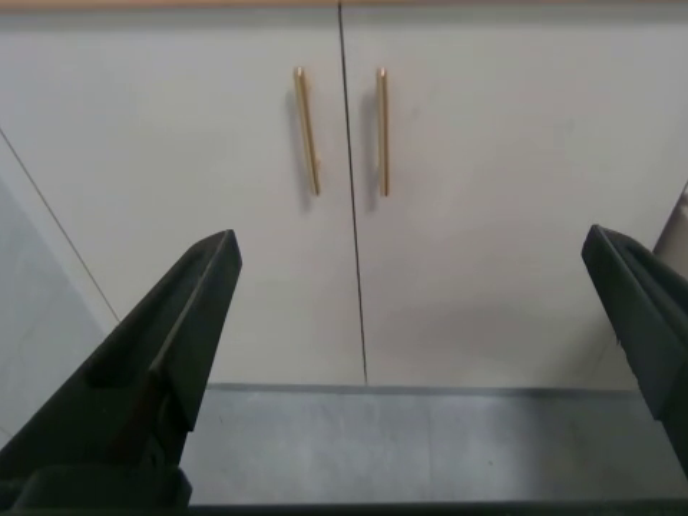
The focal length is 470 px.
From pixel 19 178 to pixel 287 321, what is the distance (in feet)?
1.327

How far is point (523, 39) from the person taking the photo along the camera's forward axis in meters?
0.437

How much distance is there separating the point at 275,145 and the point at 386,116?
13.9cm

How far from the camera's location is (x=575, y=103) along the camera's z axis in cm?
47.6

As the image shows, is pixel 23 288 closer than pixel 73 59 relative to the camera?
No

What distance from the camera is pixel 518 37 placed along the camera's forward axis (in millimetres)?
438

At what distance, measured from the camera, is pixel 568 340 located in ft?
2.459

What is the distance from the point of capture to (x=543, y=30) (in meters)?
0.430

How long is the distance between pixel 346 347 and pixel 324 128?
41.3 cm

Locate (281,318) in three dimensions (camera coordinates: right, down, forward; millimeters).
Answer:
(-99, 98, 760)

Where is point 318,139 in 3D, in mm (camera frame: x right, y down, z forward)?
(-27, -134, 535)

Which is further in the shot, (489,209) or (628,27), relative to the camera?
(489,209)

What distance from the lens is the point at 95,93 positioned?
51.9 cm

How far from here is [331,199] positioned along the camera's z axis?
59.1cm

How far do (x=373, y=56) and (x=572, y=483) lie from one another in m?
0.810

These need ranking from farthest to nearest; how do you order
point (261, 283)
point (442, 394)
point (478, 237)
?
point (442, 394) → point (261, 283) → point (478, 237)

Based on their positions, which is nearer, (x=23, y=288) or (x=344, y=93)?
(x=344, y=93)

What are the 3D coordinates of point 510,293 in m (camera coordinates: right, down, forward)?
(0.252, 0.053, 0.683)

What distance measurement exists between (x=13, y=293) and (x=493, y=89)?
2.122 ft

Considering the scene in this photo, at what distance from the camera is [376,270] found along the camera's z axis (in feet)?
2.204

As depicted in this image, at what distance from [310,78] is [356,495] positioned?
2.345 feet

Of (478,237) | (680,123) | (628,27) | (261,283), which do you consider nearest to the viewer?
(628,27)

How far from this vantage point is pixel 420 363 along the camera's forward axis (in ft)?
2.706
